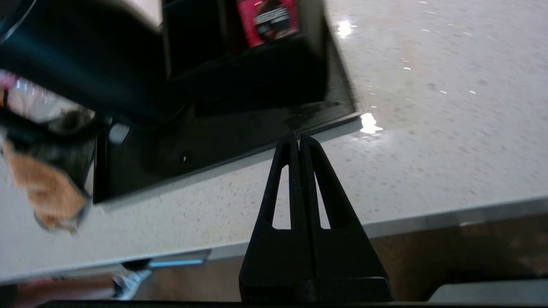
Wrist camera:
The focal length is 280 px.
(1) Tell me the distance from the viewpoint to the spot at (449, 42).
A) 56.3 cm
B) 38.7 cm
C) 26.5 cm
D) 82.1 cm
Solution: C) 26.5 cm
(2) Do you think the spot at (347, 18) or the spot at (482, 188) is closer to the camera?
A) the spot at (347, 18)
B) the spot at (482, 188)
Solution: B) the spot at (482, 188)
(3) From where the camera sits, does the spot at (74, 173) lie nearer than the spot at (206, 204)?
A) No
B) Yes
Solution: A) No
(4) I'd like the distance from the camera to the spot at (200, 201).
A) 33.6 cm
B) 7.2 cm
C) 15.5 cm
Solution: A) 33.6 cm
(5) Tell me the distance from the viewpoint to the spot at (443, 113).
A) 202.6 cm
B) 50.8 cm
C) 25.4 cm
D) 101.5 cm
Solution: C) 25.4 cm
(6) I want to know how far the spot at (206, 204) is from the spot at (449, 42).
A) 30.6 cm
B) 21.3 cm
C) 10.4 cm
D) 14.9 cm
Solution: A) 30.6 cm
